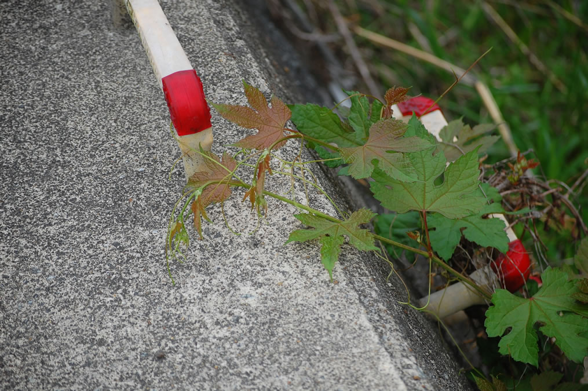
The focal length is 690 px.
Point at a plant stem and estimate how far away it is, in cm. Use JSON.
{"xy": [374, 236], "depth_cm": 76.2}
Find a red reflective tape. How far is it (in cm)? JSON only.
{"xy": [186, 102], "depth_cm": 71.7}
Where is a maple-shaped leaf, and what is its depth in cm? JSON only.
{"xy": [433, 194], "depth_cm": 79.0}
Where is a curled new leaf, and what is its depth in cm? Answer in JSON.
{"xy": [384, 151], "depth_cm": 75.0}
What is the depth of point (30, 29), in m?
0.98
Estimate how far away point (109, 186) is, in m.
0.83
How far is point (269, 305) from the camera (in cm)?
73.8
